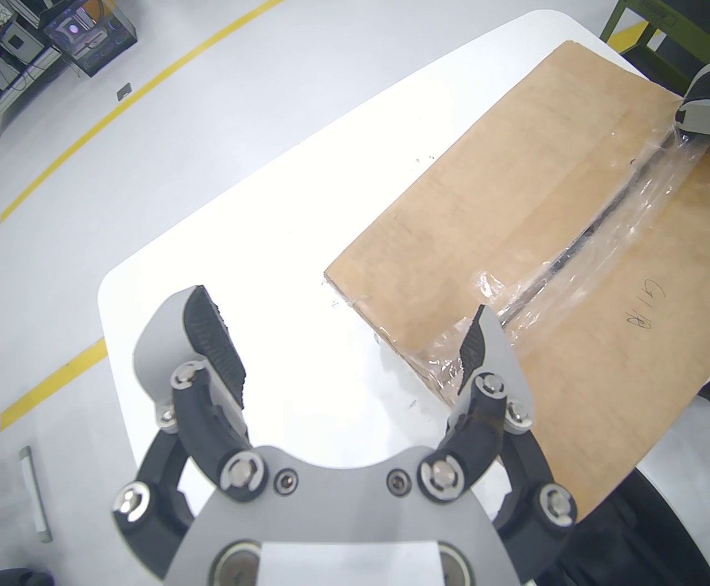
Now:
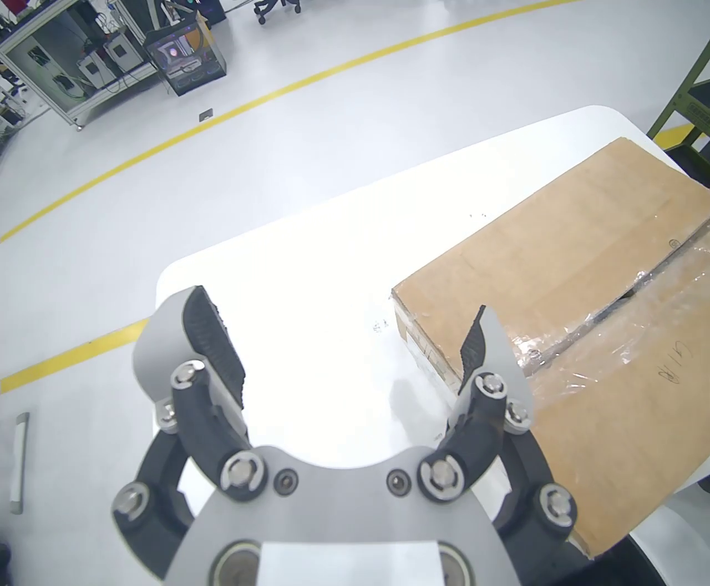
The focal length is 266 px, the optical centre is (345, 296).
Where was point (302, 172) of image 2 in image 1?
[243, 137]
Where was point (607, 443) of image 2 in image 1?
[574, 407]
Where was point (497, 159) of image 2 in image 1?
[438, 89]
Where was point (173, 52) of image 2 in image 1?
[73, 29]
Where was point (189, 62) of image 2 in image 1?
[94, 36]
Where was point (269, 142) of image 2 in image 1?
[200, 109]
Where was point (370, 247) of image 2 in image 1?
[314, 216]
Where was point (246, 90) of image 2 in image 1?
[163, 54]
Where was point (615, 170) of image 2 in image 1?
[564, 83]
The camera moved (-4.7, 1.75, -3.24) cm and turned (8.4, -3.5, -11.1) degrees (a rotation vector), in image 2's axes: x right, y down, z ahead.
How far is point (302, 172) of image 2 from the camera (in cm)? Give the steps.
Match in image 1: (243, 137)
Lens distortion: small
Corrected for the turn = (243, 137) rotated by (-8.4, 3.5, 11.1) degrees = (294, 175)
Parallax in x = 294 - 302 = -8 px, too small to triangulate
Estimated depth: about 151.3 cm
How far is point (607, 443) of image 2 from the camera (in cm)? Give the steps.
Match in image 1: (574, 407)
Lens distortion: too large to triangulate
Estimated depth: about 17.1 cm
